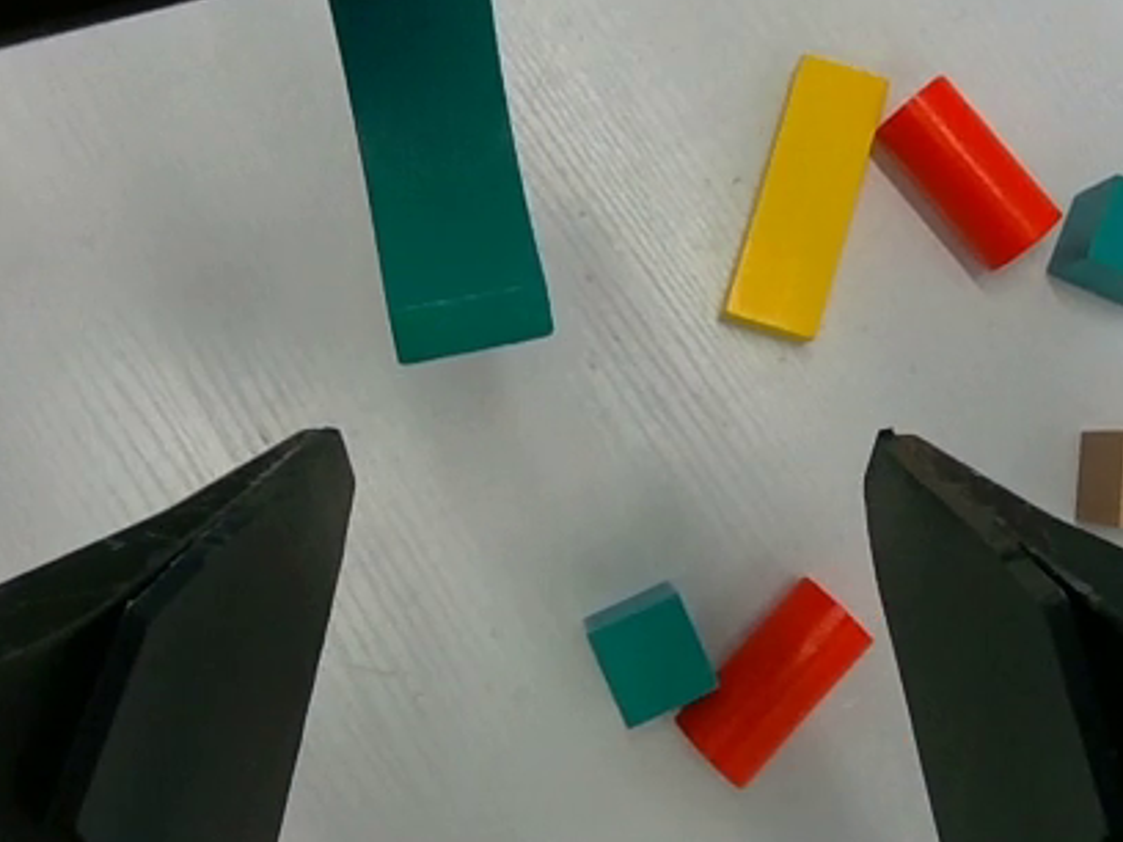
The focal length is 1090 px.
[request] Starting at the red cylinder seen at (975, 182) in the picture, which direction, right or left, leads horizontally to the teal cube seen at (645, 639)? Format: JSON
[reply] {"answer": "left"}
[request] If a gripper meant to grasp the leftmost of the yellow block seen at (835, 108) or the teal cube seen at (645, 639) in the image slipped onto the other one, which did it end up grasping? Format: JSON
[reply] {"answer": "the yellow block"}
[request] Is the red cylinder seen at (975, 182)'s pixel x-coordinate less than half the image width? Format: JSON
[reply] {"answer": "no"}
